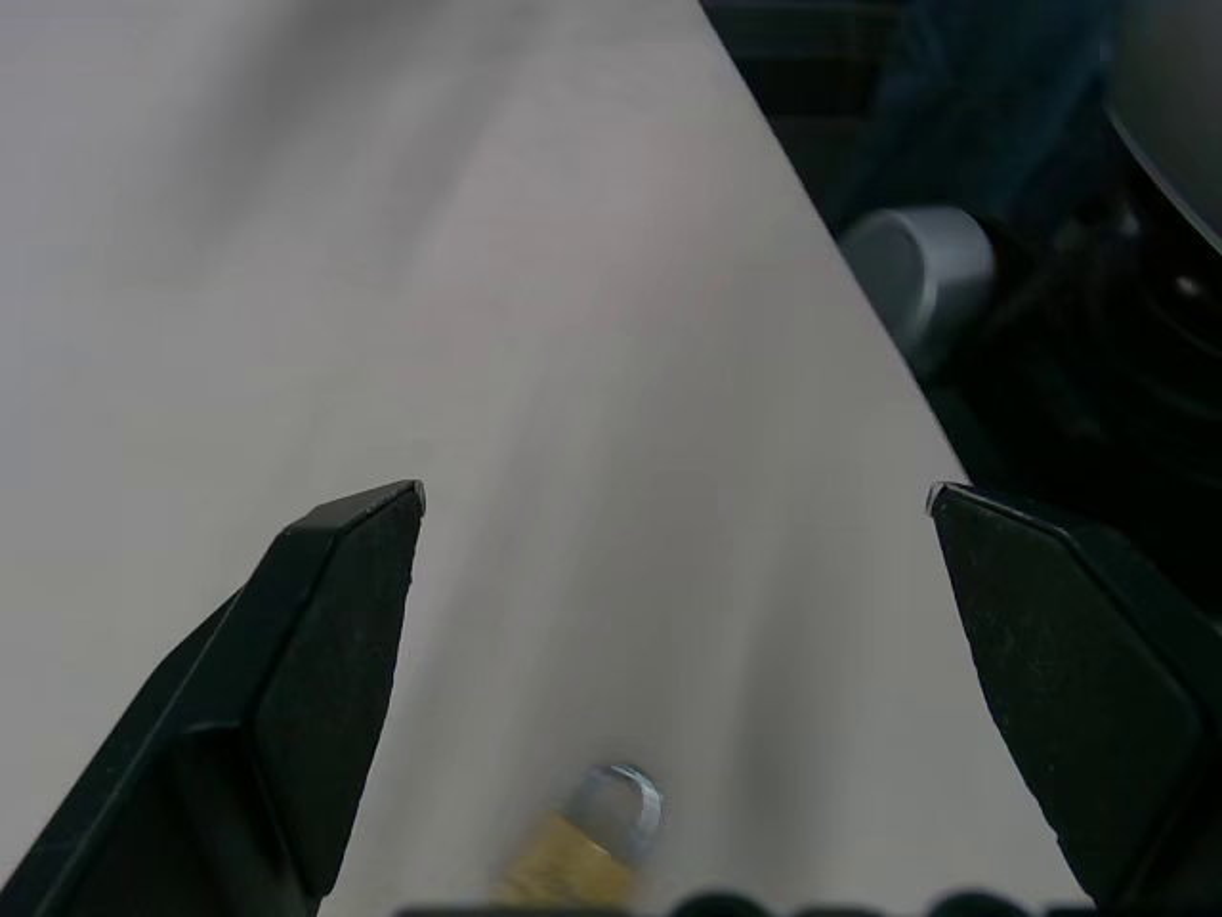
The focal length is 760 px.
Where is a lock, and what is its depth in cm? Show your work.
Position in the image: (587, 851)
Edges: (548, 820), (630, 885)
Size in pixels = √((630 - 548)² + (885 - 820)²) = 105 px
Real size ≈ 2.1 cm
Depth = focal length × real size / size in pixels = 760 × 2.1 / 105 = 15.2 cm
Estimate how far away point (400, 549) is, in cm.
9.4
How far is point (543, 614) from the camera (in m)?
0.183
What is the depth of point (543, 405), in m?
0.214
